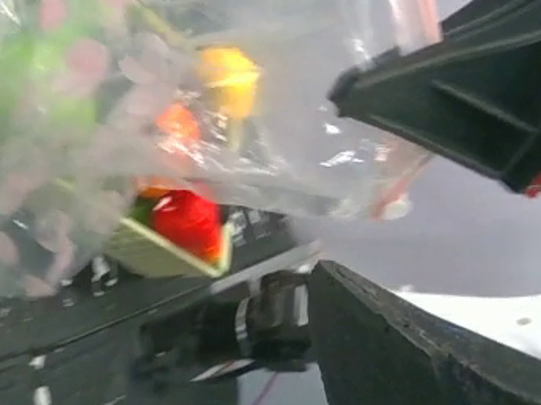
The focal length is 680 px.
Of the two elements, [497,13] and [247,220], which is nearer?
[497,13]

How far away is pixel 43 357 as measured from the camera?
53.5 cm

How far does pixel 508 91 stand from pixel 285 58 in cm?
8.8

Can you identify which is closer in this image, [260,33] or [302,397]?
[260,33]

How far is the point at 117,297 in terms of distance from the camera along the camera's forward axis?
2.054 ft

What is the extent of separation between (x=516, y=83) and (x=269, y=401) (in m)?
0.59

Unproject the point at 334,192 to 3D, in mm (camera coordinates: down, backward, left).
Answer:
(-5, -312, -26)

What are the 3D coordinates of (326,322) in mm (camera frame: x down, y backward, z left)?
(24, -141, -10)

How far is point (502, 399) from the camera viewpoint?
81 millimetres

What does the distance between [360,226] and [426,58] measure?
67.4 centimetres

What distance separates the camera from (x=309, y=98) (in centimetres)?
28.1

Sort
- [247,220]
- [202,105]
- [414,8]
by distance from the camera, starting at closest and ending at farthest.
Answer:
1. [414,8]
2. [202,105]
3. [247,220]

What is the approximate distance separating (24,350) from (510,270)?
22.78 inches

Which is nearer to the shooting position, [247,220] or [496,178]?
[496,178]

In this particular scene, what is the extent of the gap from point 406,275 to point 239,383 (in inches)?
10.92

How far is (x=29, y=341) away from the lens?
1.720 feet

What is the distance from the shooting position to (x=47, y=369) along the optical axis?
0.54 meters

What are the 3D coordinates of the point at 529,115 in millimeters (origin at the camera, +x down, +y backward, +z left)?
(-35, -293, -99)

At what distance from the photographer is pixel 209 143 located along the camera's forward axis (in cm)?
29.6

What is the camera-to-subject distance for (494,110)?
0.29m

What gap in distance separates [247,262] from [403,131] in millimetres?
558

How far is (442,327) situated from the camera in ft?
0.36

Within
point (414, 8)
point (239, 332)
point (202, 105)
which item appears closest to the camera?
point (414, 8)
